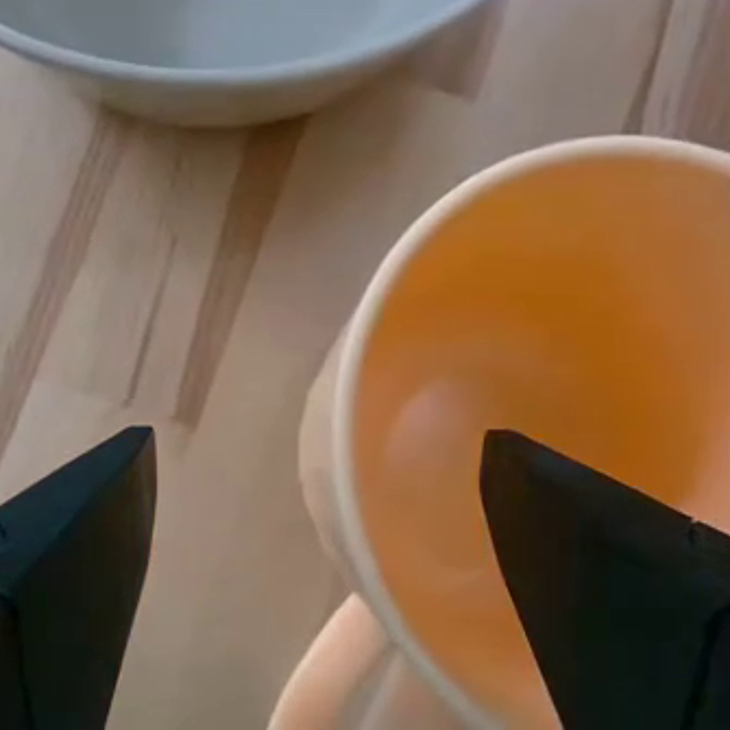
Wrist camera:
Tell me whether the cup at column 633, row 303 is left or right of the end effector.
right
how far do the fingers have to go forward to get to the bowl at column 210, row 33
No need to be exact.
approximately 12 cm
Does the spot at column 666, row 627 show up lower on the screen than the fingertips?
yes
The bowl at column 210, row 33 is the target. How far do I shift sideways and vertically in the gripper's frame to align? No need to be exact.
3 cm to the left; 7 cm up
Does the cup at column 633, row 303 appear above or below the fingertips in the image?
above
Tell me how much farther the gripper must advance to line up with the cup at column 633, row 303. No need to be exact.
approximately 3 cm
